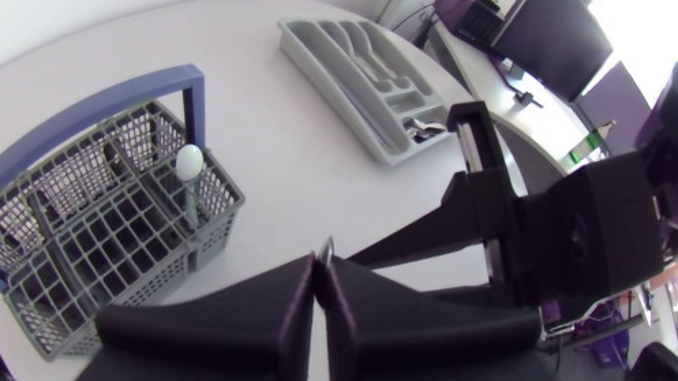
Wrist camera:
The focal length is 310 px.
Operator: Check whether the distance from the camera to the spot at <227, 273> is below 20 centimeters. Answer yes or no.
Robot: no
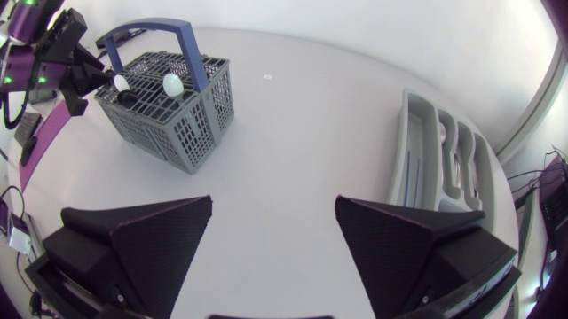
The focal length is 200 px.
Operator: Check whether the distance from the camera to the basket at <177, 133> is below 30 centimeters. Answer yes or no.
Robot: yes
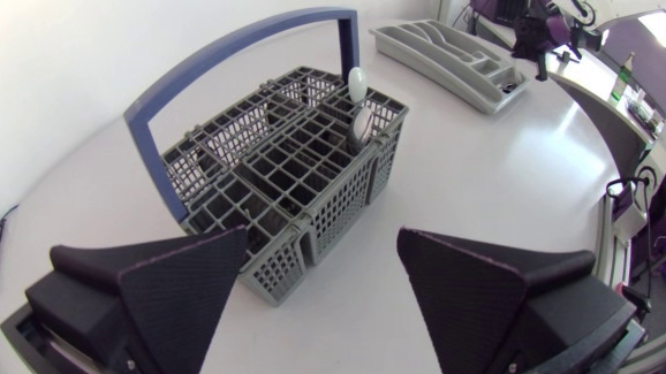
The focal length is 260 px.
Operator: Check whether the distance from the camera to the utensil at <358, 91> is below 50 centimeters. Answer yes or no.
Robot: yes
